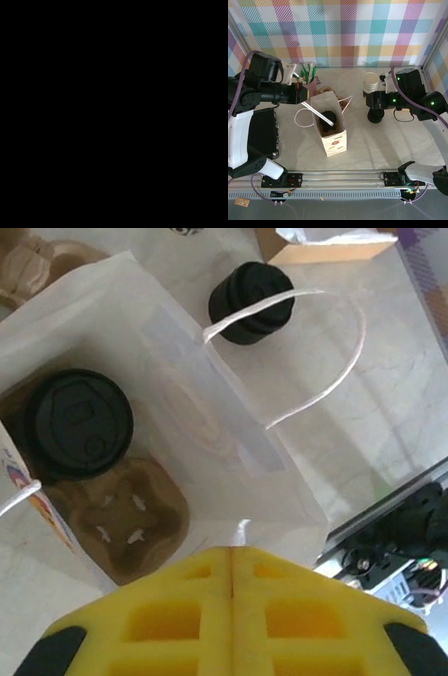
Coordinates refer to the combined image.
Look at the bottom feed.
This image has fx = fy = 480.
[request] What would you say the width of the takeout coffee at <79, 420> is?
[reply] roughly 84mm
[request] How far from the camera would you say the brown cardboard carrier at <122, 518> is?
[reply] roughly 498mm
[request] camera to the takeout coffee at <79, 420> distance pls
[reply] roughly 367mm
